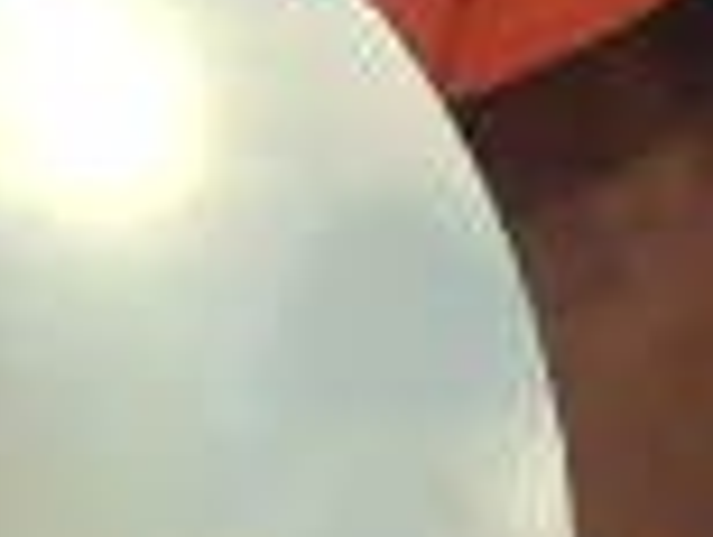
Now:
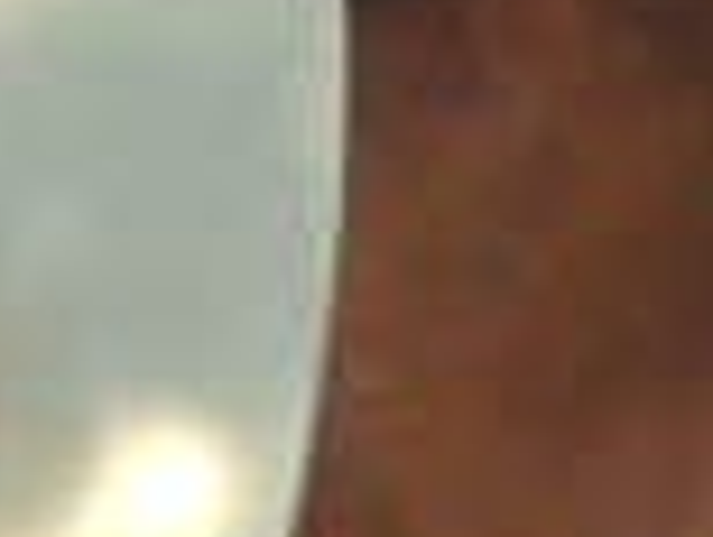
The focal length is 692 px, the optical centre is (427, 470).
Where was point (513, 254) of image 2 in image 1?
[673, 436]
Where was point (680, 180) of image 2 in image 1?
out of view
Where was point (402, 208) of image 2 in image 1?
[564, 411]
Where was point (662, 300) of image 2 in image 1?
out of view
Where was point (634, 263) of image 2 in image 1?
out of view
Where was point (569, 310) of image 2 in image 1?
out of view
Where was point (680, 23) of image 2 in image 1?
out of view
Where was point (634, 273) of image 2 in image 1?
out of view
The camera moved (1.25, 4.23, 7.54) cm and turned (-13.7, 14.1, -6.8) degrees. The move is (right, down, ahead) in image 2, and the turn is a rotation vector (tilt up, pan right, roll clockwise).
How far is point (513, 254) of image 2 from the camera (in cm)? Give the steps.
In image 1: (673, 436)
Lens distortion: too large to triangulate
Depth ≈ 101.9 cm
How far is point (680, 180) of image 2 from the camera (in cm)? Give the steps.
In image 1: out of view, so can't triangulate
Depth ≈ 109.4 cm
